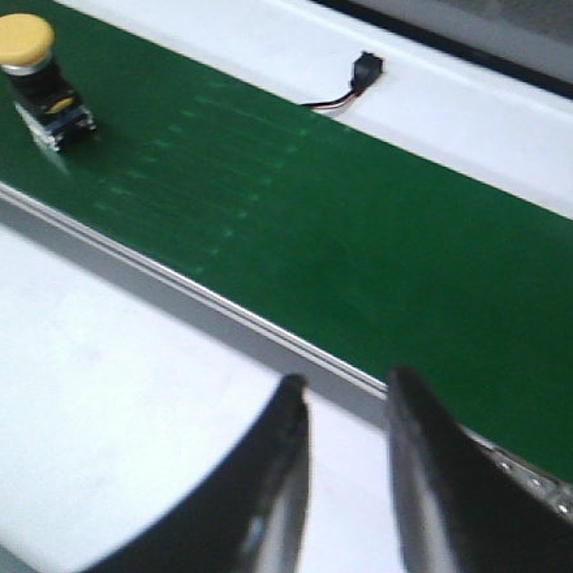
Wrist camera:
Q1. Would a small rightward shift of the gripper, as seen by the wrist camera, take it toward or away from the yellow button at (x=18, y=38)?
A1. Away from.

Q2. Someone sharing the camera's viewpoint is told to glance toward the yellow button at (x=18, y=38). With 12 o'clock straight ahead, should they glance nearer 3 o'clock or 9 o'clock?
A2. 9 o'clock.

